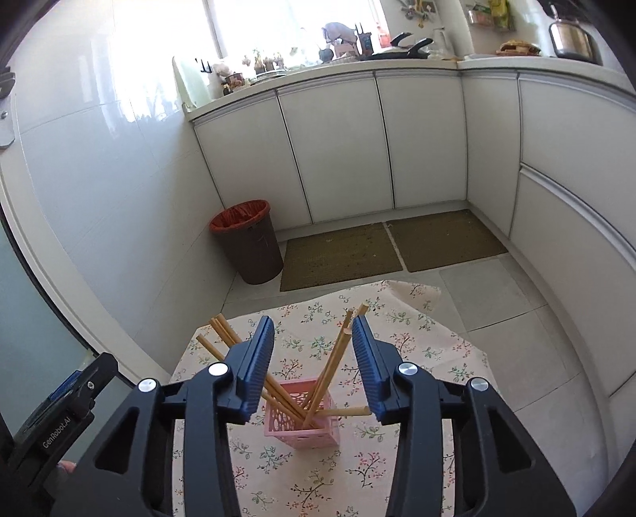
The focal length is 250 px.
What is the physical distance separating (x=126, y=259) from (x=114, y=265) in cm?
4.9

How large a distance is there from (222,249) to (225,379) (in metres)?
1.062

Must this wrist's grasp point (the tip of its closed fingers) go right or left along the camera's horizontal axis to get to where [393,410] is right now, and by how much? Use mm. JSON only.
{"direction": "right", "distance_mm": 24}

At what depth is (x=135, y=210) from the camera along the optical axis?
558 mm

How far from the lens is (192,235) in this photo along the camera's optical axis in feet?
2.786

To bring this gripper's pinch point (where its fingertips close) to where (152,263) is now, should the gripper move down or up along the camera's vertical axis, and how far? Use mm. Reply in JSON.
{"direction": "up", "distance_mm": 34}

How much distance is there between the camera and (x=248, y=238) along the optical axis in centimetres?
90.1

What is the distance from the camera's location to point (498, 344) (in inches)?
21.55

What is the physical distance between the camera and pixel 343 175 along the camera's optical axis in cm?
102.5

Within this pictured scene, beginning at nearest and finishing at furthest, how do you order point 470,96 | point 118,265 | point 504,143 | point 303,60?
point 118,265 → point 504,143 → point 470,96 → point 303,60

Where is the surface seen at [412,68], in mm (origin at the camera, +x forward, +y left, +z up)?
(702, -405, 791)

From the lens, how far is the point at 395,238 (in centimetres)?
107.5

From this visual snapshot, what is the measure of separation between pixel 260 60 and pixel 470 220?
1537 mm

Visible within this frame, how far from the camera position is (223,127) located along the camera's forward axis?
885mm

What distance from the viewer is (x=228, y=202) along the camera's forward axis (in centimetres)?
110.8

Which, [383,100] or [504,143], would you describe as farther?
[383,100]

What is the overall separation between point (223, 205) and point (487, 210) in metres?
1.246

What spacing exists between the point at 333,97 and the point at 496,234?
0.922 meters

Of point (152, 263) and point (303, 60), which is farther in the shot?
point (303, 60)

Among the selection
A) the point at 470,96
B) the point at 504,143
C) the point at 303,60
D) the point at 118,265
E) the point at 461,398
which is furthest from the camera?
the point at 303,60

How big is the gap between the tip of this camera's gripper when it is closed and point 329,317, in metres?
0.343

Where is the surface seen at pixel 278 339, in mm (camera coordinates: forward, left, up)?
(455, 67, -149)

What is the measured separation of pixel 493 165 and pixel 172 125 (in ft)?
4.207

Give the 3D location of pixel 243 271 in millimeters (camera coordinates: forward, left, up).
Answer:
(1019, 301, -36)

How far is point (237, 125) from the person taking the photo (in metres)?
0.884

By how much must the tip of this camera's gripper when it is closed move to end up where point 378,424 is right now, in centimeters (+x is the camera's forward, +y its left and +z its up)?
(16.0, -9.3, -19.8)

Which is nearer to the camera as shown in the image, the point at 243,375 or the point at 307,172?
the point at 243,375
